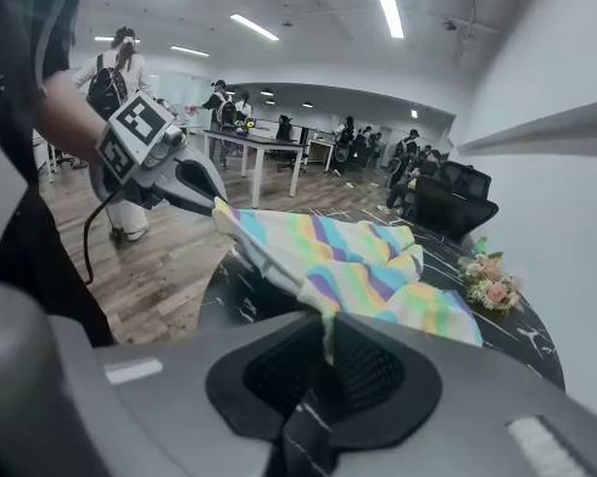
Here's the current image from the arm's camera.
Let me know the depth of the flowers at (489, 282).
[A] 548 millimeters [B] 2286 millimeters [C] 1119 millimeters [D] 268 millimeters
D
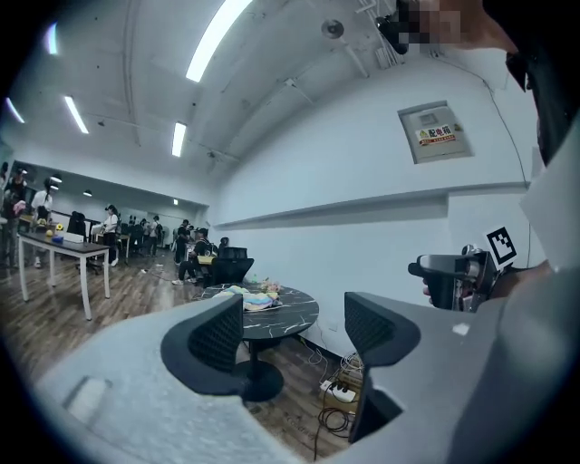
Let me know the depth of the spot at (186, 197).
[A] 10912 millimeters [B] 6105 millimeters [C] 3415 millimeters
C
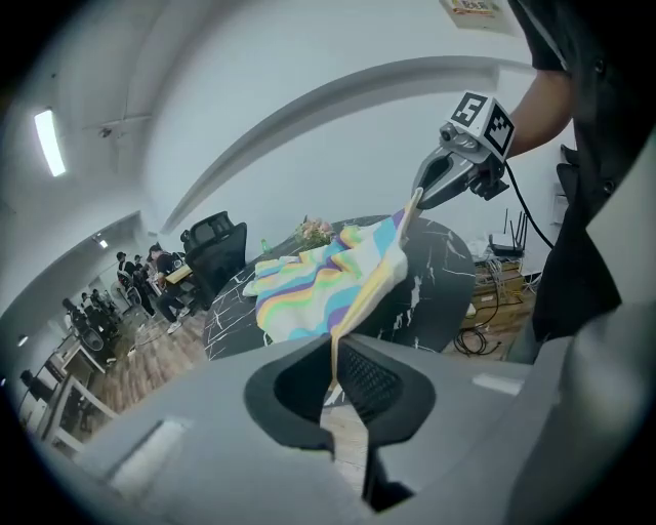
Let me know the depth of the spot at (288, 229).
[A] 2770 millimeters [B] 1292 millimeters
B
